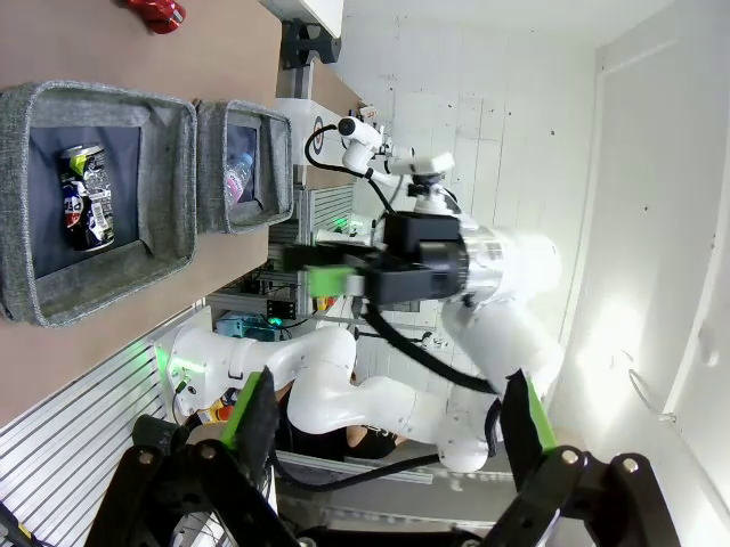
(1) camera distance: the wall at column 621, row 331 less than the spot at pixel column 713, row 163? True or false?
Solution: false
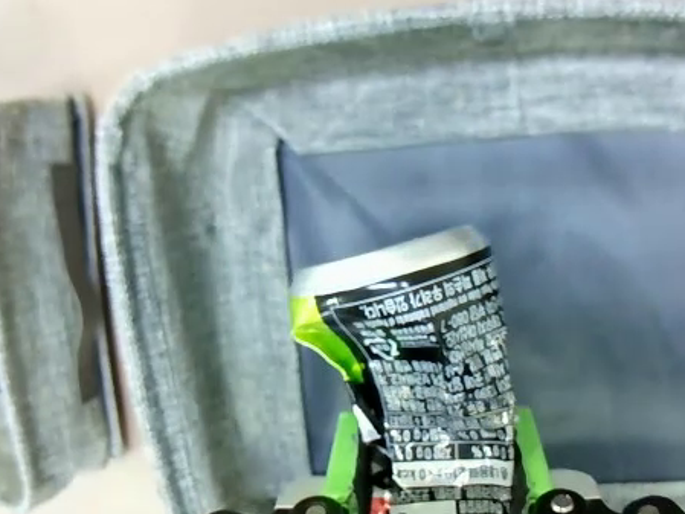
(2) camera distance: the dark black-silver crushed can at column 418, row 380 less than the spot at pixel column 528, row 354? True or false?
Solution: true
